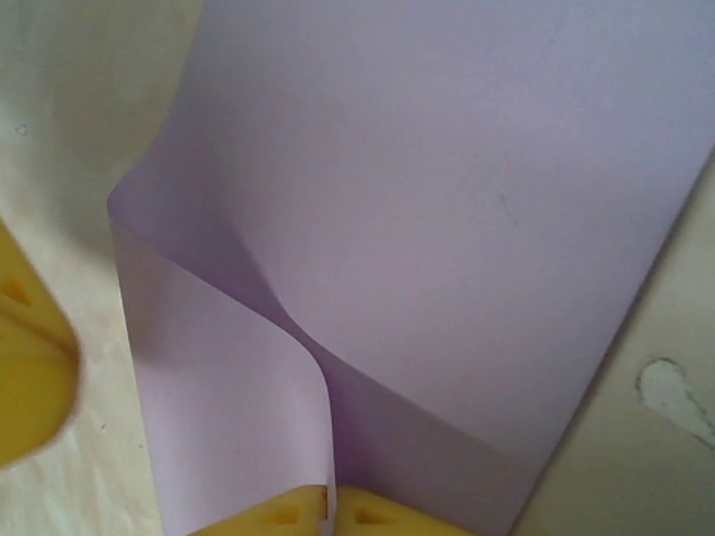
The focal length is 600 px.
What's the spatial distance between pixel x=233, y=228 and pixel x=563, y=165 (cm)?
That's roughly 6.2 cm.
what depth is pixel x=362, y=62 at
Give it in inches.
Estimated at 3.8 in.
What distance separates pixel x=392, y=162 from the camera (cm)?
Looks like 9.1 cm.
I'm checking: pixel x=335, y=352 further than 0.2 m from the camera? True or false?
false
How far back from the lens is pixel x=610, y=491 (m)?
Maybe 0.071 m.
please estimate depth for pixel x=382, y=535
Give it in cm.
It's 7.3 cm away.
